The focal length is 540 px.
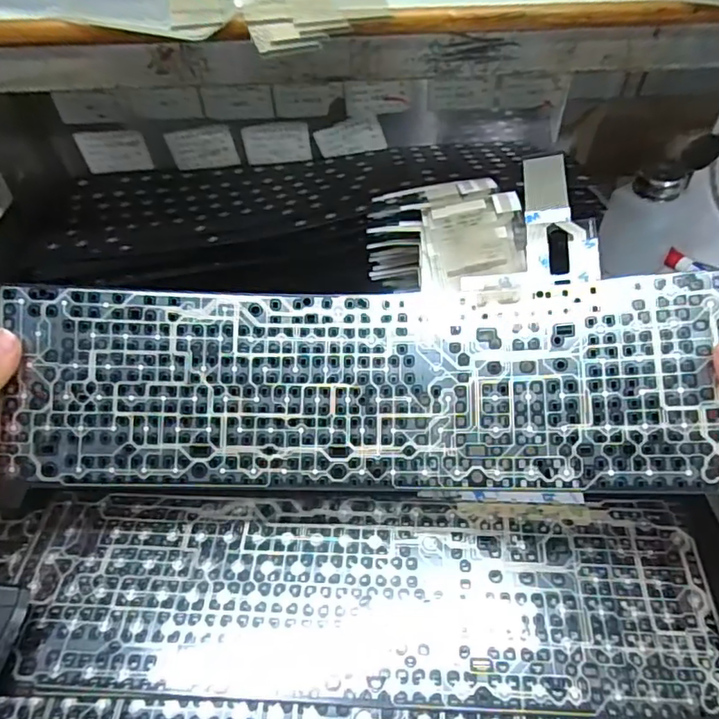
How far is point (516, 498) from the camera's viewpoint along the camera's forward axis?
0.356 metres

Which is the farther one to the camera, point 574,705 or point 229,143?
point 229,143

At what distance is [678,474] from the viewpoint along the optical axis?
277 millimetres

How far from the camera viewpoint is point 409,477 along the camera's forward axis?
319mm

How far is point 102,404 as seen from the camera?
13.43 inches

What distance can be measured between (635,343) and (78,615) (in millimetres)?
366

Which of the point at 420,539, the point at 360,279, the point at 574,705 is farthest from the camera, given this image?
the point at 360,279

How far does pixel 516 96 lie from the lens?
1.657 ft

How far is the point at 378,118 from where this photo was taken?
510mm

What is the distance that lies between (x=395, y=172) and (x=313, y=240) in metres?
0.101

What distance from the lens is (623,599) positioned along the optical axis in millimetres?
312

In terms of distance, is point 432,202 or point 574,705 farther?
point 432,202

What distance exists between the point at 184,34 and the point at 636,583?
0.396 m

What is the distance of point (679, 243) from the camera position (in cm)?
52.3

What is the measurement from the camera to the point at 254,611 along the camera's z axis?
1.057 ft

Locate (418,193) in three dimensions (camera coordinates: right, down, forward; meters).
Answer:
(0.045, -0.125, 0.413)

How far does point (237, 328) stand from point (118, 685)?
21.5 cm

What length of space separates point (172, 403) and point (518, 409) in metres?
0.211

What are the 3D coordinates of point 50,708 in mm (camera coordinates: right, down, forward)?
(-169, 192, 296)

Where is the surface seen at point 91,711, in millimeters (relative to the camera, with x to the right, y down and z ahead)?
(-146, 192, 293)

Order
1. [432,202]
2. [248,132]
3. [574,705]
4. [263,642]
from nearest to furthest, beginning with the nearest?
[574,705] → [263,642] → [432,202] → [248,132]

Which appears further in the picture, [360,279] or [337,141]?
[337,141]

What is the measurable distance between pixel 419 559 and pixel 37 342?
0.272 meters
